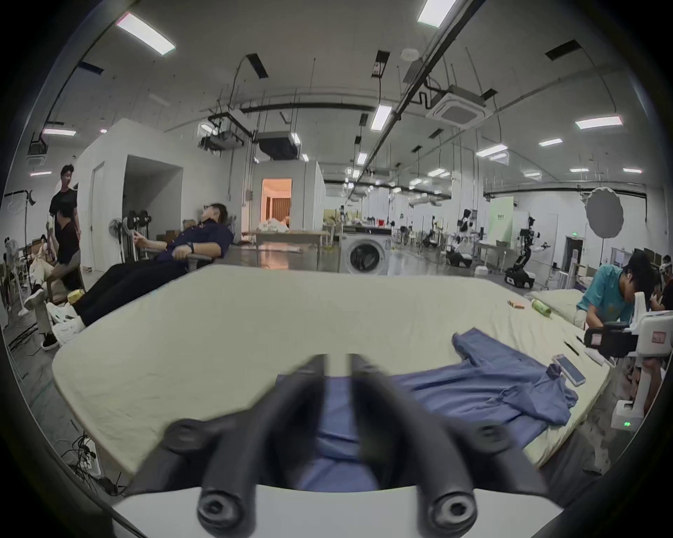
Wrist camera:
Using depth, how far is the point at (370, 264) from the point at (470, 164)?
about 22.8 feet
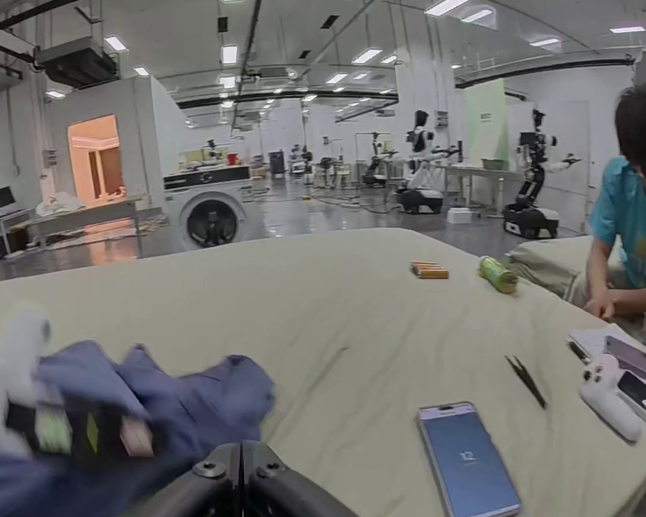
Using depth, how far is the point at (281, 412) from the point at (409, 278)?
about 1.7 feet
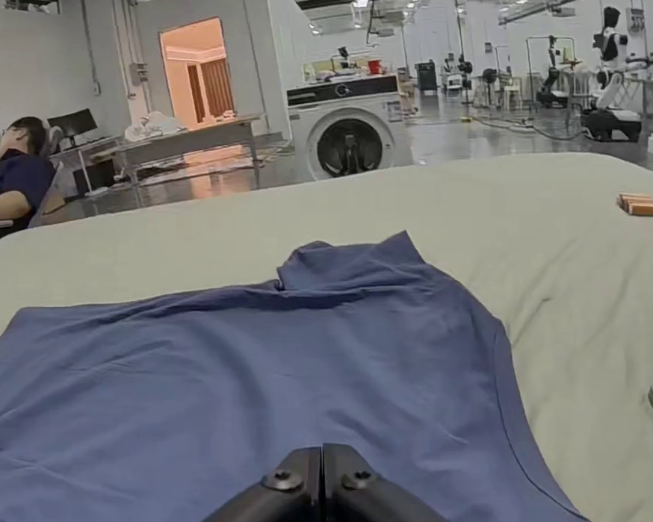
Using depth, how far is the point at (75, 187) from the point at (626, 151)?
about 23.6 feet
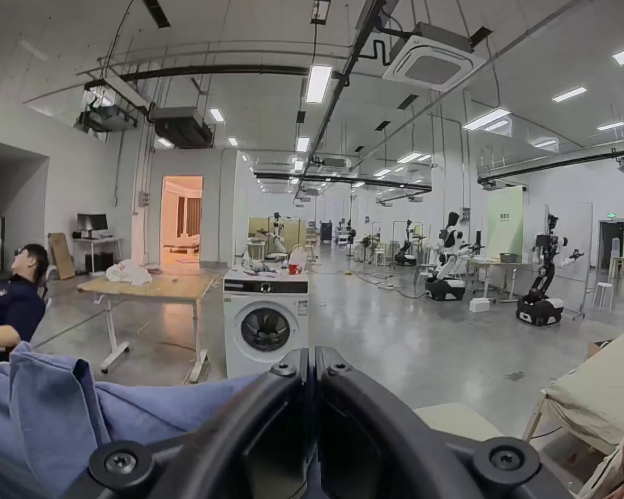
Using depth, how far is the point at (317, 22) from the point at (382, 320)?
about 18.4 feet
